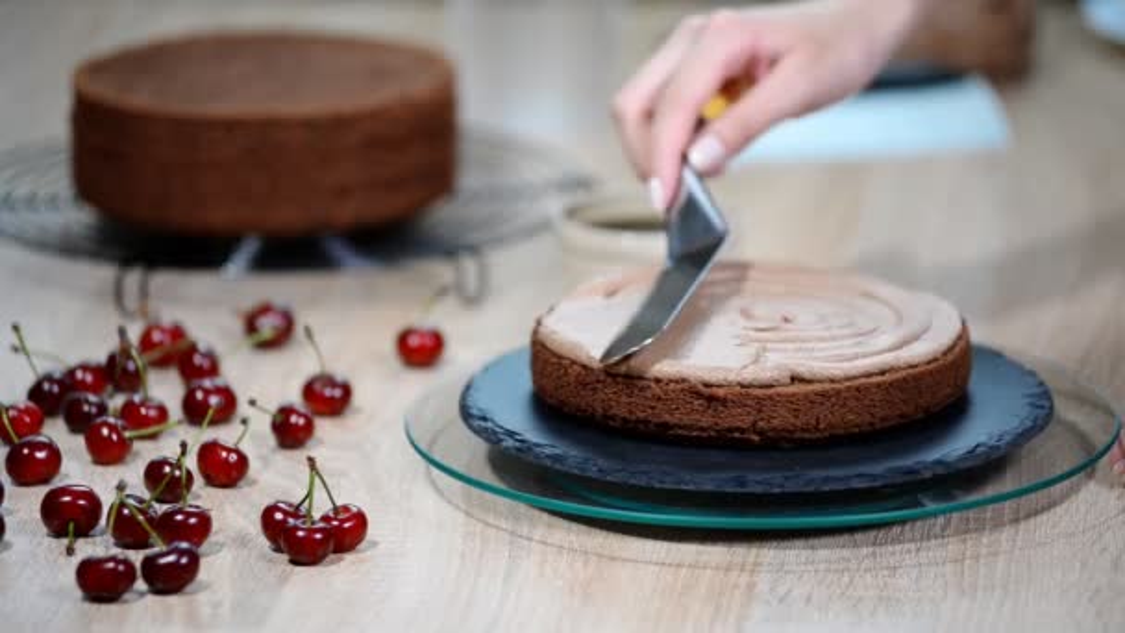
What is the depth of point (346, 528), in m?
1.049
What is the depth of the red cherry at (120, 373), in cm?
124.8
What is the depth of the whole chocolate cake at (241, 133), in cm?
142.4
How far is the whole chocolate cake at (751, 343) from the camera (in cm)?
107.6
